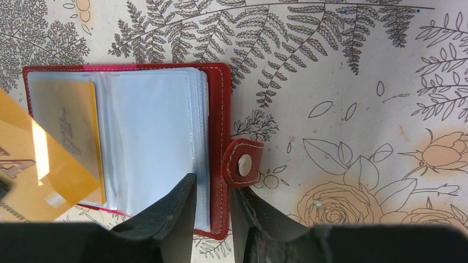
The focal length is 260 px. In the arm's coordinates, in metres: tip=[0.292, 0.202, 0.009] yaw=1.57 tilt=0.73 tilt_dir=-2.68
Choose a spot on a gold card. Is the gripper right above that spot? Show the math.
Gold card: pixel (5, 148)
Where the gripper would land: (213, 179)
Gap right in the image ≈ -0.103 m
Gap up in the image ≈ 0.020 m
Image right, in the arm's axes = (cos(yaw), sin(yaw)) = (cos(1.57), sin(1.57)) = (0.001, 1.000)
Image up, in the arm's axes = (-sin(yaw), cos(yaw)) = (-1.000, 0.001)
Move = gap right * image right + gap up * image up = -0.103 * (0.001, 1.000) + 0.020 * (-1.000, 0.001) = (-0.020, -0.103) m
Goal = tip + move = (0.292, 0.202) + (-0.020, -0.103) = (0.272, 0.099) m
Length of the move = sqrt((-0.020)^2 + (-0.103)^2) = 0.105 m
Lined up (within 0.02 m)? 0.105 >= 0.02, so no
